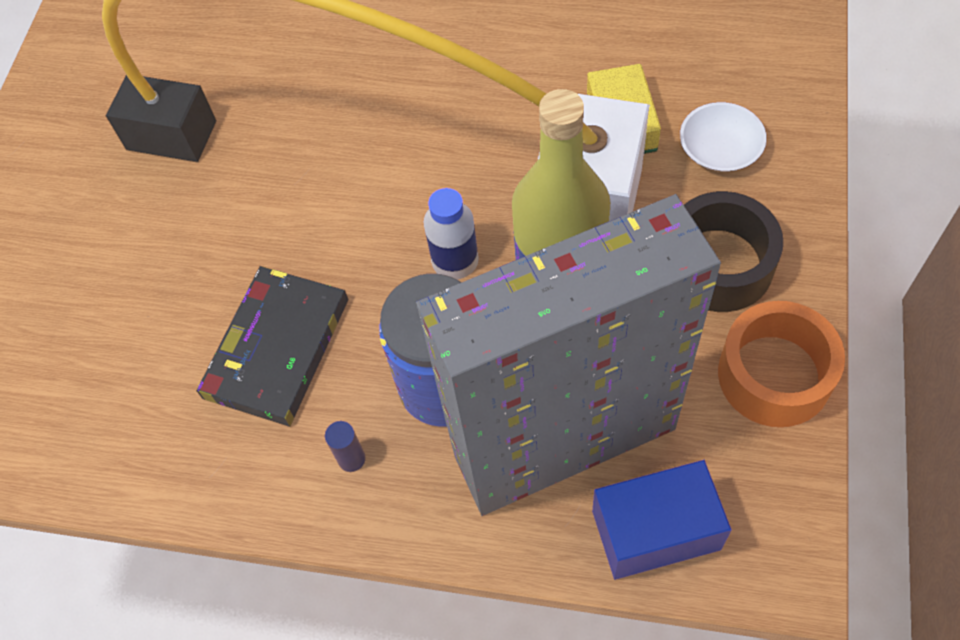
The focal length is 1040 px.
**Question:** what's the real distance the block @ (x=660, y=519) to the bottle @ (x=450, y=234)
**Answer:** Approximately 0.309 m.

**Question:** How far does the camera sit from the bottle @ (x=450, y=234)?
**Answer:** Approximately 0.926 m.

**Question:** what is distance of the box @ (x=570, y=351) to the camera
**Answer:** Close to 0.671 m.

**Question:** What depth does the camera see the spot at (x=532, y=57) at?
**Answer:** The spot at (x=532, y=57) sits about 1.112 m away.

**Question:** What's the distance to the block @ (x=660, y=519) from the camera position?
**Answer:** 0.808 m.

**Question:** Could you work out the distance between the spot at (x=284, y=46) and the box @ (x=570, y=351)?
**Answer:** I get 0.632 m.

